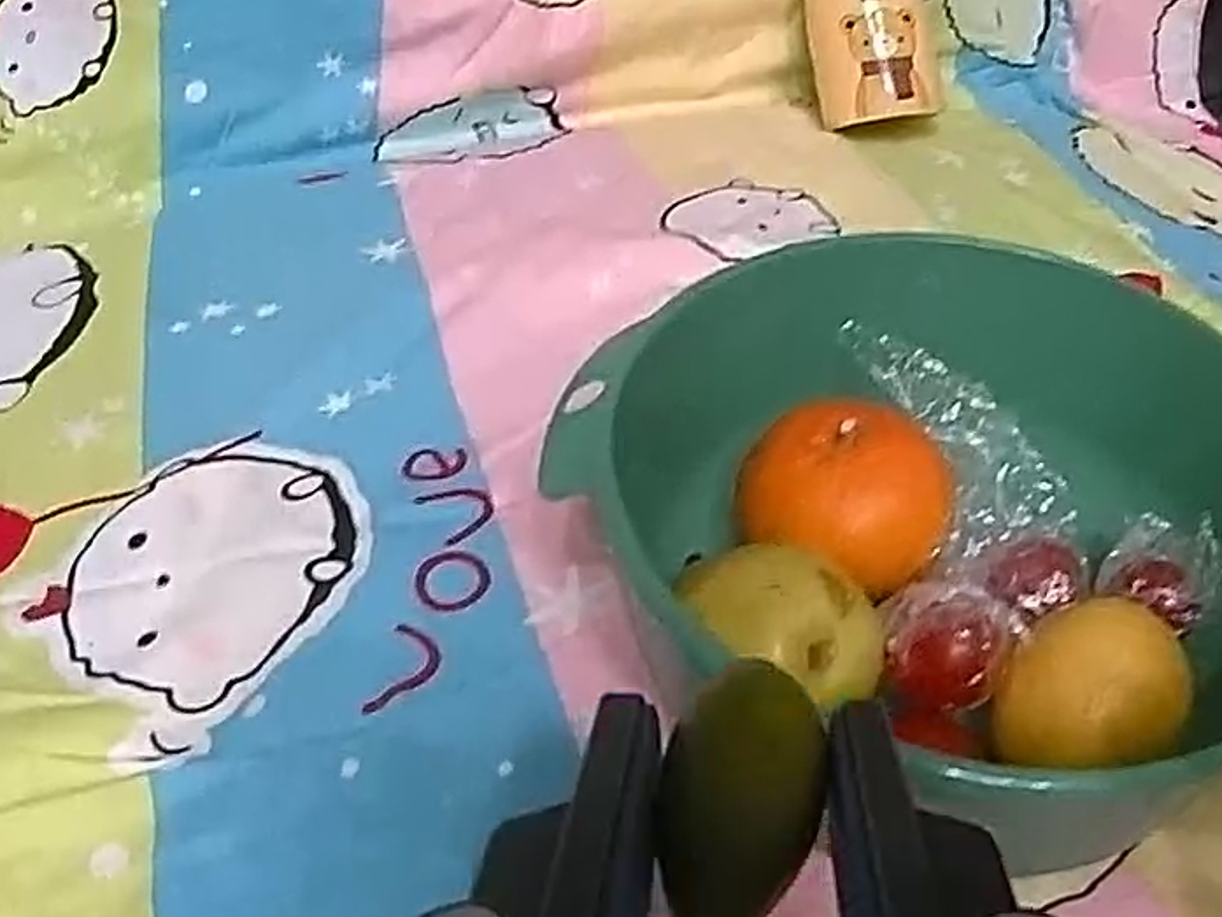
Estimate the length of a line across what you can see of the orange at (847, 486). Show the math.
Real size ≈ 6.0 cm
Opposite edges: (754, 444), (946, 531)
Size in pixels = sqrt((946 - 754)^2 + (531 - 444)^2) = 211 px
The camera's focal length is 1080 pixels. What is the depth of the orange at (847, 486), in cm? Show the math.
Distance = focal length * real size / size in pixels = 1080 * 6.0 / 211 = 30.7 cm
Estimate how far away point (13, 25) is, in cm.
41.3
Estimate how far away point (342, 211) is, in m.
0.469
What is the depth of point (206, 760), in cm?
25.5
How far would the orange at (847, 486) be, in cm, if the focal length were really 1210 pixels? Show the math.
Distance = focal length * real size / size in pixels = 1210 * 6.0 / 211 = 34.4 cm
